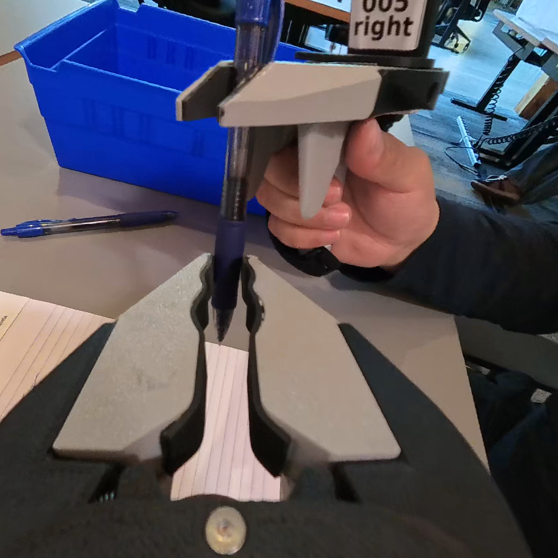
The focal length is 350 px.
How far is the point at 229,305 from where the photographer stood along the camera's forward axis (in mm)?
140

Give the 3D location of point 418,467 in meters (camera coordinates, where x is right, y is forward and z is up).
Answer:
(0.024, 0.065, -0.034)

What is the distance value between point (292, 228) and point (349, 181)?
4.6cm

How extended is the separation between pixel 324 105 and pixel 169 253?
20.1 cm

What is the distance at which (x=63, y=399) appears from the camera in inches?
2.63

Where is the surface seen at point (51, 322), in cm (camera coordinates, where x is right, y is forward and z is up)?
(-15.3, 21.0, -2.9)

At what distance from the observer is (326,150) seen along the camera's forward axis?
5.82 inches

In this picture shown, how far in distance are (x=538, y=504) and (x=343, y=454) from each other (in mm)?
399

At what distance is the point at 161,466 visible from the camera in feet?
0.22

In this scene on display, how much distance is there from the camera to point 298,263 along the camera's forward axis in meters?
0.24

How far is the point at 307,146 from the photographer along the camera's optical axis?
13.4 cm

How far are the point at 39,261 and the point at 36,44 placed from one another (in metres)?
0.17

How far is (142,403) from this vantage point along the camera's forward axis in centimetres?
6.9

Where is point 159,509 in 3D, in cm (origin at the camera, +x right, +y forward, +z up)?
(-1.8, 4.9, -3.5)

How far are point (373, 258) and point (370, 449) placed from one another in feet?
0.65

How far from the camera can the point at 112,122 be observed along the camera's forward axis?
27.9 centimetres

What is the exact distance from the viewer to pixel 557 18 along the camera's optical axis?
2943 mm

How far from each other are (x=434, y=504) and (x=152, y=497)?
0.05 meters
